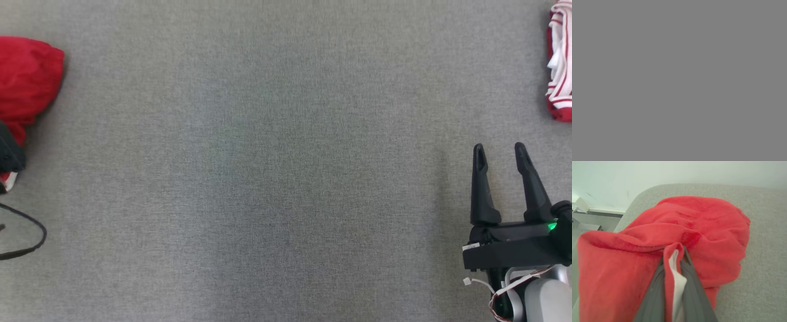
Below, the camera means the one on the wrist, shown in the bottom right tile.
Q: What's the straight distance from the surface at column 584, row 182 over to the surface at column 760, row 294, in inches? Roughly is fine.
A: 29 in
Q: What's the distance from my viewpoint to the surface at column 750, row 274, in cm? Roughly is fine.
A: 13 cm
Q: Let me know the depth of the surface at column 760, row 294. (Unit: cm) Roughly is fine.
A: 12 cm
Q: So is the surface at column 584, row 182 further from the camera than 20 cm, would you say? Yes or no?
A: yes
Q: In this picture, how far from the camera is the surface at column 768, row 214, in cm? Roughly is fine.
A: 17 cm
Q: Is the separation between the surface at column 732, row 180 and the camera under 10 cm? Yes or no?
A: no
